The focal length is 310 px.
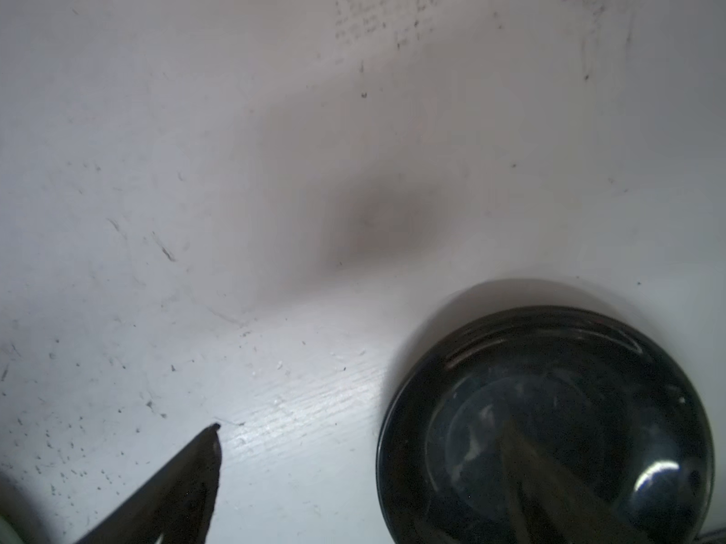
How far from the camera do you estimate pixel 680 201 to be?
139 mm

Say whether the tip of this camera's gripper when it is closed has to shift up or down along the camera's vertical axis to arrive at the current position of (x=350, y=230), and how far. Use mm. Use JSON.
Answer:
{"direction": "up", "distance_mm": 69}

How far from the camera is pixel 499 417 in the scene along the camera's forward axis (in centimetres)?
15.7

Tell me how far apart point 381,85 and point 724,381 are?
0.698ft

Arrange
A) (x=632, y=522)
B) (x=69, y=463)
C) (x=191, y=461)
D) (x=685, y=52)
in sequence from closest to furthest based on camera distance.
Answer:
1. (x=191, y=461)
2. (x=685, y=52)
3. (x=632, y=522)
4. (x=69, y=463)

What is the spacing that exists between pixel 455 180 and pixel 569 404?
0.117 metres

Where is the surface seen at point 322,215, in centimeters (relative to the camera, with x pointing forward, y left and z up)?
(15.0, 2.0, 2.6)

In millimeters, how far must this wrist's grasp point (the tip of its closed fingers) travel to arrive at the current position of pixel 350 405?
69

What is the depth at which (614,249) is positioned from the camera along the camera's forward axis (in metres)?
0.144

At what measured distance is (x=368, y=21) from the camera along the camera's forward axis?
13.8 cm

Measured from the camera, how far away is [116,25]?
145 mm

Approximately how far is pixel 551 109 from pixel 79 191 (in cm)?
23.4

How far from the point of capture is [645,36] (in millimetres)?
131

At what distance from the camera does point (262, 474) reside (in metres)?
0.171

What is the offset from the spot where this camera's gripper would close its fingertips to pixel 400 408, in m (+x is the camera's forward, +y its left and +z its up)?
(0.052, -0.018, -0.011)

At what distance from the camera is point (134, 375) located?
16.8cm

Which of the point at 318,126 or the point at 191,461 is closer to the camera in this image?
the point at 191,461

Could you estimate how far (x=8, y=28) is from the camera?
0.486 feet

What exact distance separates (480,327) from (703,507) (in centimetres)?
12.8

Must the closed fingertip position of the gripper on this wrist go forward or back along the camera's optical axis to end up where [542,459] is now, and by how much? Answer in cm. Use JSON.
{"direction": "back", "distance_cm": 1.8}

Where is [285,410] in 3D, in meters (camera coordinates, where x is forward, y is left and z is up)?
(0.165, 0.042, -0.069)

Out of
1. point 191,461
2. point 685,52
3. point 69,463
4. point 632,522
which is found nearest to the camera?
point 191,461

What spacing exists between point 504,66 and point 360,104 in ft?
0.217

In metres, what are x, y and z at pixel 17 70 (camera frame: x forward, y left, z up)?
(0.150, 0.172, 0.094)

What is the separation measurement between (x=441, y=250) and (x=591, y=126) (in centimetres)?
8.4

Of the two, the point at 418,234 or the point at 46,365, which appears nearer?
the point at 418,234
